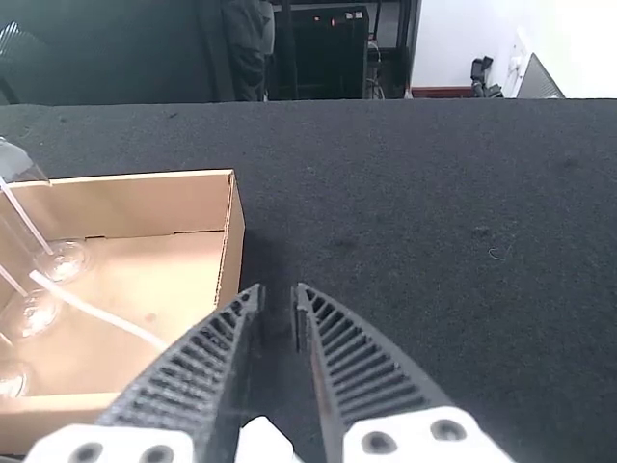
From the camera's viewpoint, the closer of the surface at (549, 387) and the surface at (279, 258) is the surface at (549, 387).
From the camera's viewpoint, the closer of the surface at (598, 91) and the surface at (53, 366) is the surface at (53, 366).
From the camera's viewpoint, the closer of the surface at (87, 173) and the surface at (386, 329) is the surface at (386, 329).
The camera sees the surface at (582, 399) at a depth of 8.0 in.
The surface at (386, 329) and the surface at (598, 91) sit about 25.9 in from each other.
